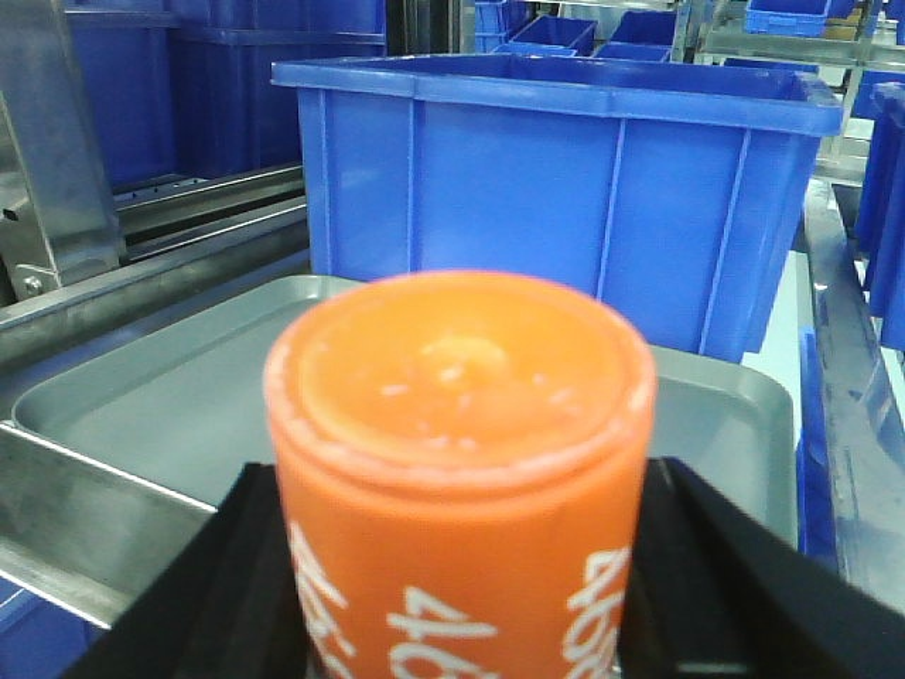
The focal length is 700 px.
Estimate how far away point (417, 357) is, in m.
0.086
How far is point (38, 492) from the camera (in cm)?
30.6
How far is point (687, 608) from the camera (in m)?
0.082
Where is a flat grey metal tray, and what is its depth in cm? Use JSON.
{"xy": [143, 410], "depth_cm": 37.4}
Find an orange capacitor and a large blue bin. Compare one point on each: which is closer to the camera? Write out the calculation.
Orange capacitor: at (460, 410), depth ≈ 7.7 cm
Large blue bin: at (566, 186), depth ≈ 43.7 cm
Depths: 7.7 < 43.7
Closer to the camera: orange capacitor
